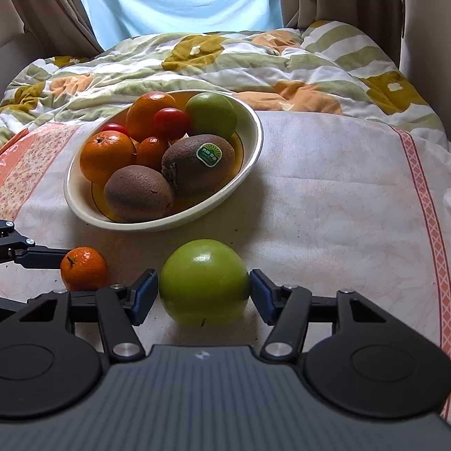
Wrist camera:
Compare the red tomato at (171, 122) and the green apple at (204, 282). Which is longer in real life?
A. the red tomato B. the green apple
B

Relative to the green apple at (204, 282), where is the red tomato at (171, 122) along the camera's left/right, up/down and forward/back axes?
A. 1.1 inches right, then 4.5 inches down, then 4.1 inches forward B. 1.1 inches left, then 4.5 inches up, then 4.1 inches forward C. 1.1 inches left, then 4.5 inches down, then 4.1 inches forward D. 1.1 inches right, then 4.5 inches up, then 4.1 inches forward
B

